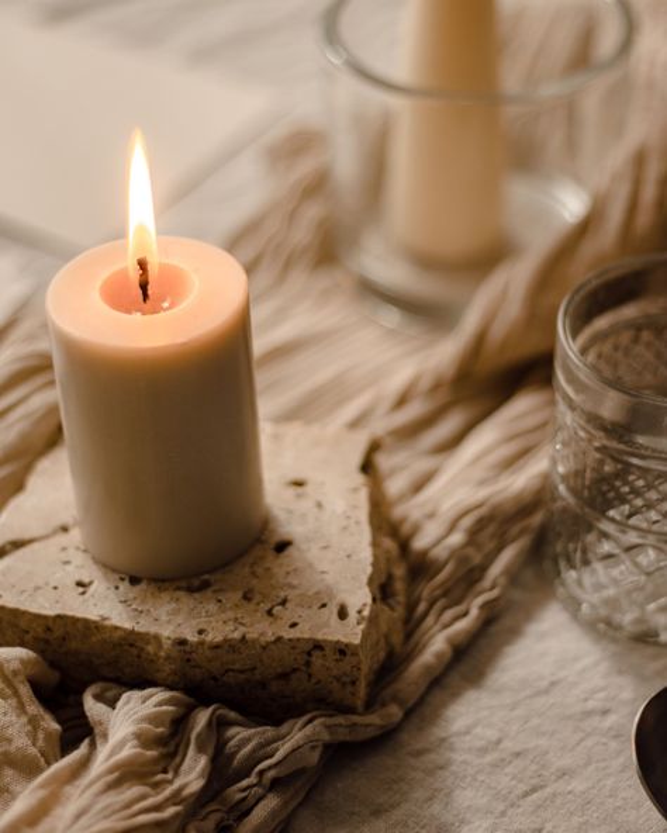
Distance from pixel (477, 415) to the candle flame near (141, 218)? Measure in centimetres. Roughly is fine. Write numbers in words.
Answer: sixteen centimetres
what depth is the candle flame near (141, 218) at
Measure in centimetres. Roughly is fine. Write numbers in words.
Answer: forty-five centimetres
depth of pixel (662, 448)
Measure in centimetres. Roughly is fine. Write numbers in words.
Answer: forty-seven centimetres
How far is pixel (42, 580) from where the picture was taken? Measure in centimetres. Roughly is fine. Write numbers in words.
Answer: forty-eight centimetres
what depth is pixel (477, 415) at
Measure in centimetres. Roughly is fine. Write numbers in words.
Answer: fifty-seven centimetres
